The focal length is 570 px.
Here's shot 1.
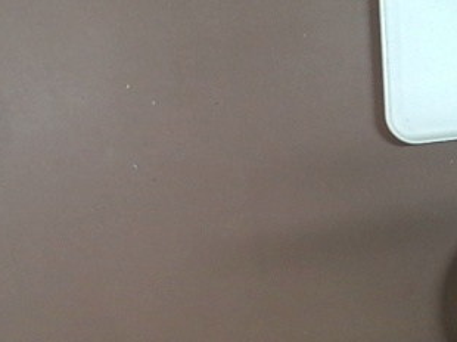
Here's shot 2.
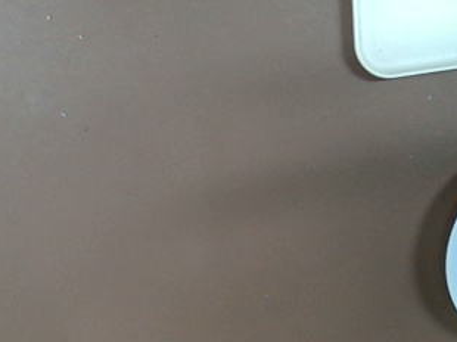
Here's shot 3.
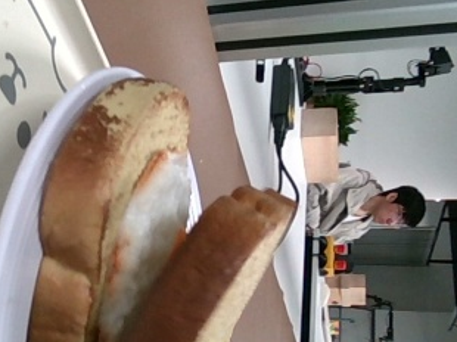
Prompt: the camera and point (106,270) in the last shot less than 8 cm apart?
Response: no

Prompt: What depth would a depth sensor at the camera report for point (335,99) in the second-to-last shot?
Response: 55.5 cm

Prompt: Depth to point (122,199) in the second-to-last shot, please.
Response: 54.3 cm

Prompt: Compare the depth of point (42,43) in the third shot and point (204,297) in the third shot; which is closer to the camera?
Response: point (204,297) in the third shot

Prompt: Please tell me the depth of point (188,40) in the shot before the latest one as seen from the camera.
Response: 52.4 cm

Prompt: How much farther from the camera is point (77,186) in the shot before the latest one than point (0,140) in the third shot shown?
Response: 33.7 cm

